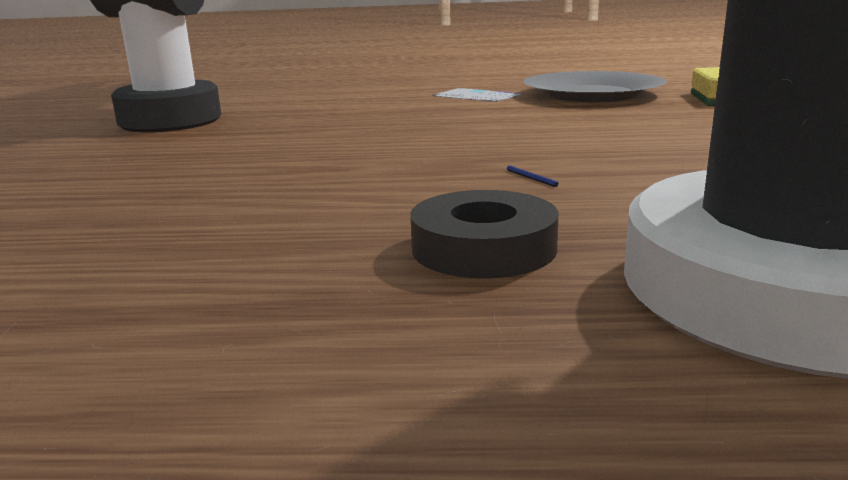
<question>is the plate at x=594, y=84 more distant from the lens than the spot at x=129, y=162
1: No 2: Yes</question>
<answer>2: Yes</answer>
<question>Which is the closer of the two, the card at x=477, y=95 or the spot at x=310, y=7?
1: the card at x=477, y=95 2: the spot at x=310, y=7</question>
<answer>1: the card at x=477, y=95</answer>
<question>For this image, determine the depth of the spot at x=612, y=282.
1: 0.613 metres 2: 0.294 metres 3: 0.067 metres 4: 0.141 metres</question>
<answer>2: 0.294 metres</answer>
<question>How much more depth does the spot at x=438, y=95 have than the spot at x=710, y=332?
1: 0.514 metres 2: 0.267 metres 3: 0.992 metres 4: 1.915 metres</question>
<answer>1: 0.514 metres</answer>
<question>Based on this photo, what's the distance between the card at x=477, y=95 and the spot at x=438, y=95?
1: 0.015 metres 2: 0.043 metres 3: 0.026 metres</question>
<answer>2: 0.043 metres</answer>
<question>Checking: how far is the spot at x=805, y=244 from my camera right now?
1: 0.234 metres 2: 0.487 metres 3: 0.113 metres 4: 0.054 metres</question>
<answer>1: 0.234 metres</answer>
